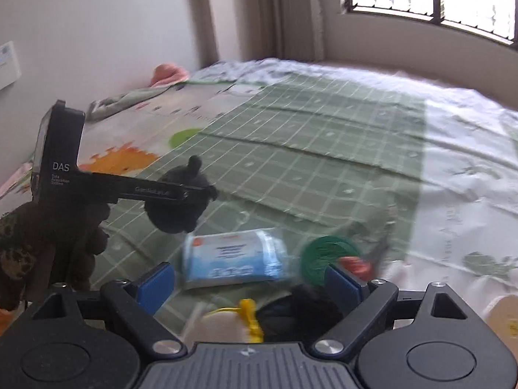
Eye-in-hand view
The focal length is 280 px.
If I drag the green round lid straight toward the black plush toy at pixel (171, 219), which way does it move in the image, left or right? Left.
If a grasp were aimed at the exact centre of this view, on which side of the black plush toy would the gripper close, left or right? Right.
